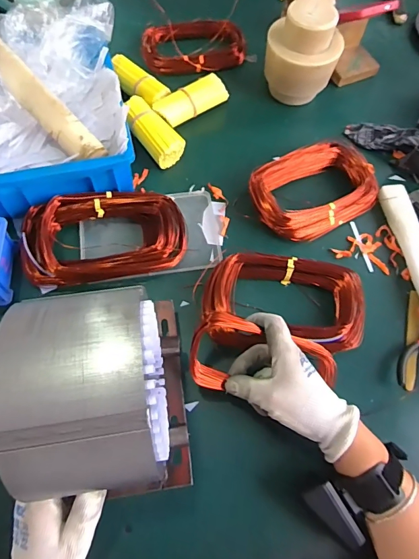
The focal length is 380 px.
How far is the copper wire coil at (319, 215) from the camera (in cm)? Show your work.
Edge pixels: (260, 219), (372, 165)
True span ≈ 17.5 cm
Apparent span = √((372 − 260)² + (219 − 165)²) = 124 px
Distance = focal length × true span ÷ apparent span = 380 × 17.5 ÷ 124 = 53.6 cm
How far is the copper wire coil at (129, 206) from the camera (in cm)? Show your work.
Edge pixels: (20, 244), (186, 230)
True span ≈ 21.3 cm
Apparent span = √((186 − 20)² + (244 − 230)²) = 167 px
Distance = focal length × true span ÷ apparent span = 380 × 21.3 ÷ 167 = 48.5 cm
